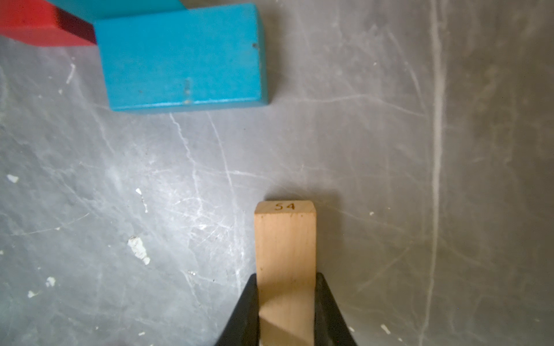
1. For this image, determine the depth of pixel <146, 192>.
around 97mm
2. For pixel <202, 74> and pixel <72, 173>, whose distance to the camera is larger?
pixel <72, 173>
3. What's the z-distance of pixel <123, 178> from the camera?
around 97mm
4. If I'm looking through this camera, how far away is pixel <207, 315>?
around 106mm
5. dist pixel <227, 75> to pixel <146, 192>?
around 69mm
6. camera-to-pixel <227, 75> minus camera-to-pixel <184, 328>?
around -39mm
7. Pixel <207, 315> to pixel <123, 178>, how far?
around 81mm
